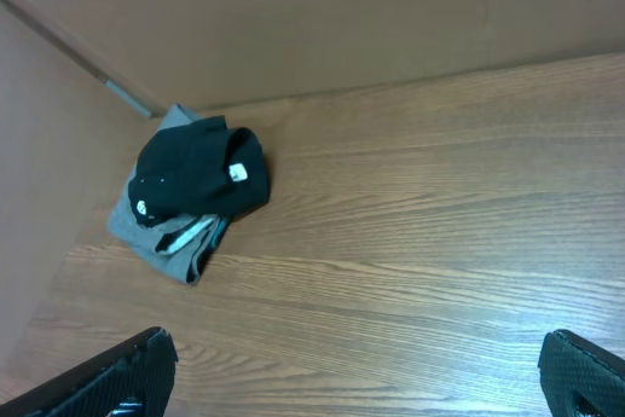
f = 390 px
the black garment at (181,184) width across - 9 inches
